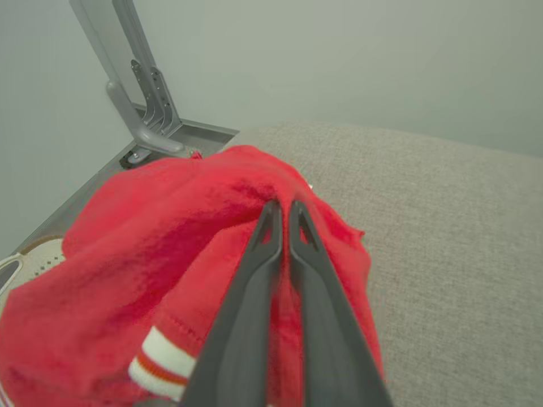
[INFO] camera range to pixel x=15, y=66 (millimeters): 506
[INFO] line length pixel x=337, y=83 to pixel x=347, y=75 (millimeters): 27
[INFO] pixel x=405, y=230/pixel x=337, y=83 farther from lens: pixel x=337, y=83
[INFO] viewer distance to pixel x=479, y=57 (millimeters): 439
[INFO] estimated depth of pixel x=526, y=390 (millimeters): 140
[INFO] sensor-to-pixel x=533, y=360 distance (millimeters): 148
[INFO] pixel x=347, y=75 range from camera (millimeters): 560
